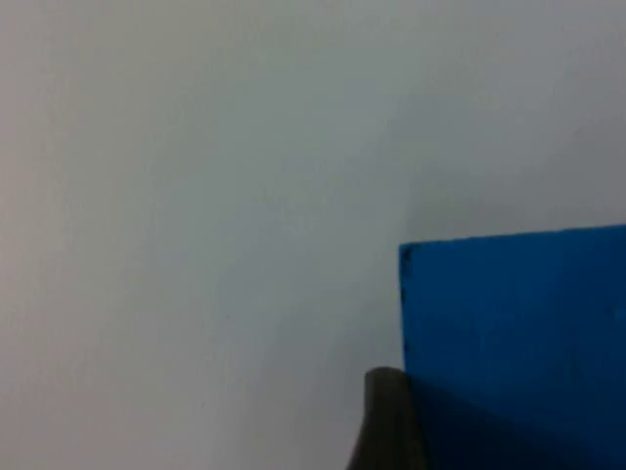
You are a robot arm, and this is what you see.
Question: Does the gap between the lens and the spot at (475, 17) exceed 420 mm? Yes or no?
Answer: No.

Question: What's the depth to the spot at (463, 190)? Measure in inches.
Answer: Roughly 7.2 in.

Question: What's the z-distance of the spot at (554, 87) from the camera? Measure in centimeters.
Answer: Roughly 18.5 cm.

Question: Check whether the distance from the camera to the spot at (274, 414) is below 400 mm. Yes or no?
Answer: Yes.

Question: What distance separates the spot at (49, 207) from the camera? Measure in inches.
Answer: Roughly 8.8 in.

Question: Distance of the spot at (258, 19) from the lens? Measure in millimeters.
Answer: Roughly 224 mm.

